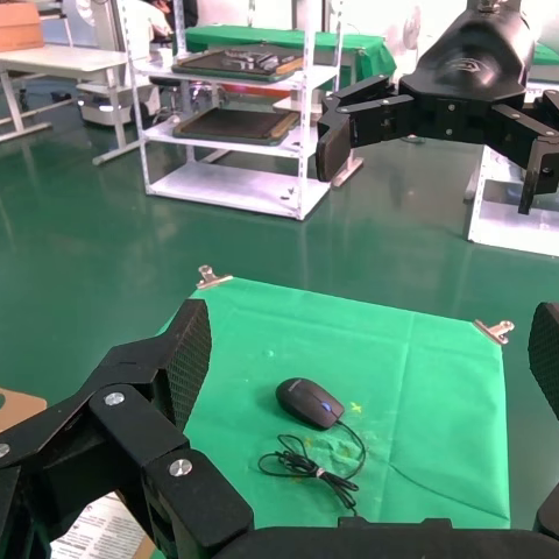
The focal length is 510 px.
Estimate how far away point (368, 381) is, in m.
0.790
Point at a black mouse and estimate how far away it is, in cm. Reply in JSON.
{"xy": [309, 402], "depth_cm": 69.8}
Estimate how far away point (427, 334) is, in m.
0.894
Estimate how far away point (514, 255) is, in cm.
249.4
